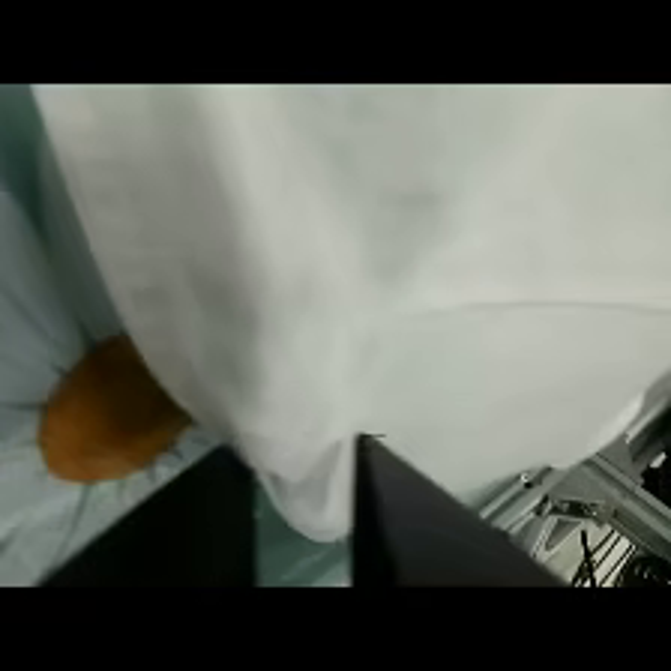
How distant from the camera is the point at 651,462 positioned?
0.61 m

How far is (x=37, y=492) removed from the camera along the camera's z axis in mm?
146

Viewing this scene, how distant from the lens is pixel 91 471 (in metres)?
0.15
